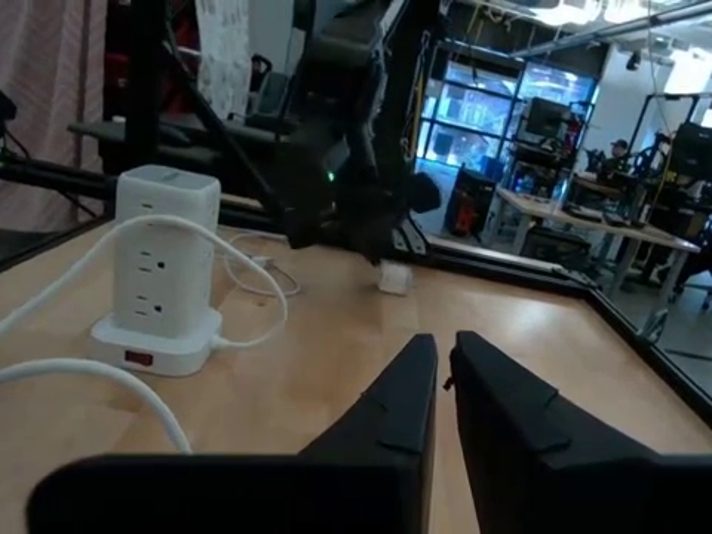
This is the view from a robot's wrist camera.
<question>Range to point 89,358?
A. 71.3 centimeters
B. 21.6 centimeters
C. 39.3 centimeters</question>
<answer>C</answer>
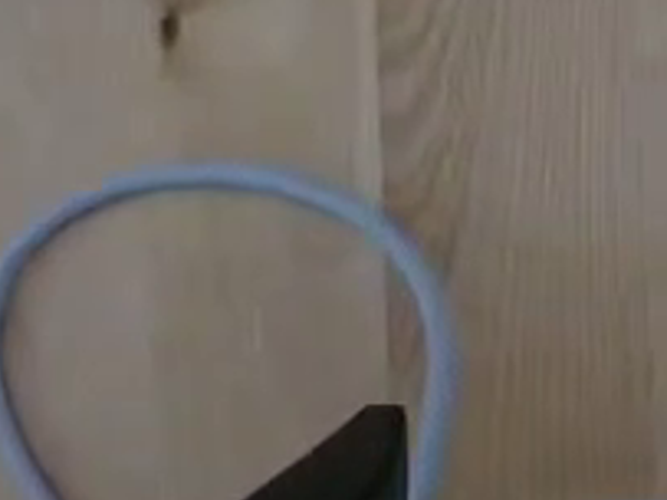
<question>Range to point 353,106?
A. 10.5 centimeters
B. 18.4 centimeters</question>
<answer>B</answer>
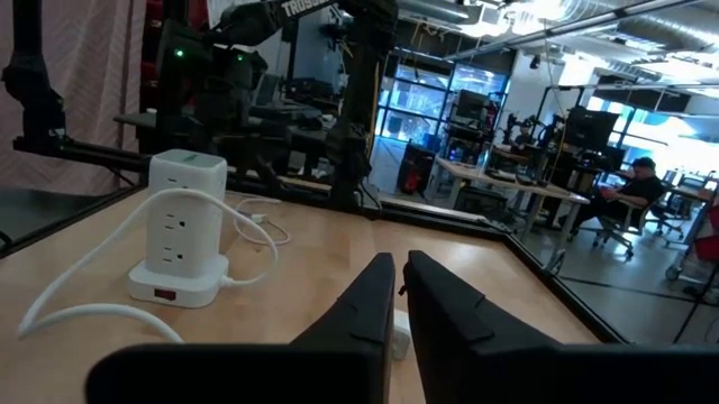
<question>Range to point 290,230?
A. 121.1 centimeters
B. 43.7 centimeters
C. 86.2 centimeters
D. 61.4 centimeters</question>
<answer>D</answer>
